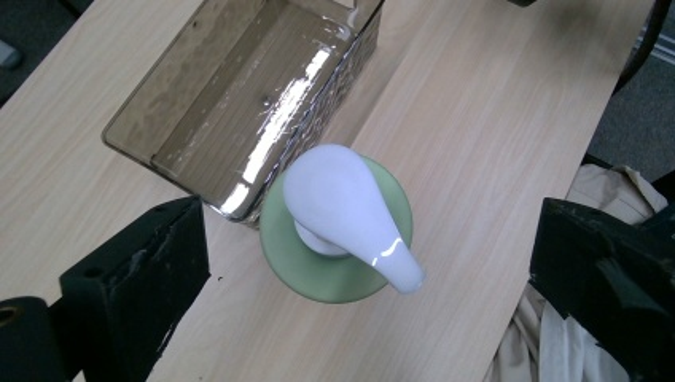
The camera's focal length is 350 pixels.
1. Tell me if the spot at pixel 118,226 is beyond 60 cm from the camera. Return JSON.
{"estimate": false}
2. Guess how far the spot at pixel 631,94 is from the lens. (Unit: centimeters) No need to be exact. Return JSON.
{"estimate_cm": 104}
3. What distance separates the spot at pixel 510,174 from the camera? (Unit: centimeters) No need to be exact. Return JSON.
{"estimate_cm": 37}
